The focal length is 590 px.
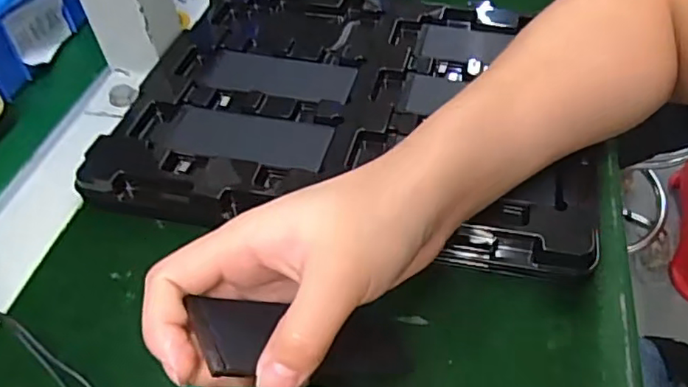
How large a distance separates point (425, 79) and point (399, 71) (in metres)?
0.018

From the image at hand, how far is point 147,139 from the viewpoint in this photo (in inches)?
13.63

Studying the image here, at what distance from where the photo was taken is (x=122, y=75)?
0.413 m

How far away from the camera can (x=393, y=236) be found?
217mm

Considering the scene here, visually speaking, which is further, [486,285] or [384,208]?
[486,285]

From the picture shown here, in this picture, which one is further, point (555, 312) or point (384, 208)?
point (555, 312)

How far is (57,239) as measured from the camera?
0.330 metres

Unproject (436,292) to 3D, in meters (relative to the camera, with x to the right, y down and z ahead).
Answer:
(0.047, 0.049, 0.292)

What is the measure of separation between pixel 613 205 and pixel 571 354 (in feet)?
0.330

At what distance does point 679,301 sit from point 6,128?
1.165 m

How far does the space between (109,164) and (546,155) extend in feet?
0.763

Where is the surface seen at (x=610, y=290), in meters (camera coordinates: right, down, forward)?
(0.134, 0.049, 0.285)

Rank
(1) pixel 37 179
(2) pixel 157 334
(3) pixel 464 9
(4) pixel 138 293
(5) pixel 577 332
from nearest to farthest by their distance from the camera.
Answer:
(2) pixel 157 334 < (5) pixel 577 332 < (4) pixel 138 293 < (1) pixel 37 179 < (3) pixel 464 9

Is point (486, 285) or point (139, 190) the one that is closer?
point (486, 285)

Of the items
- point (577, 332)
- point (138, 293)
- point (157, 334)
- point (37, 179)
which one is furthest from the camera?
point (37, 179)

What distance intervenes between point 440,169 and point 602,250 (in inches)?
4.82

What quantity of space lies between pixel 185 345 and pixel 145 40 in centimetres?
24.3

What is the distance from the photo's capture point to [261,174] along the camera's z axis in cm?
32.7

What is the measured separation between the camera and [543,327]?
0.905 ft

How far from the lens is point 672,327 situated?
44.18 inches

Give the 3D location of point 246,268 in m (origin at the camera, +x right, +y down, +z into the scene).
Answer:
(-0.036, 0.028, 0.227)

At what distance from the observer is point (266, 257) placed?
0.725 feet

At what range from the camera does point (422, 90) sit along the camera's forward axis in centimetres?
38.2
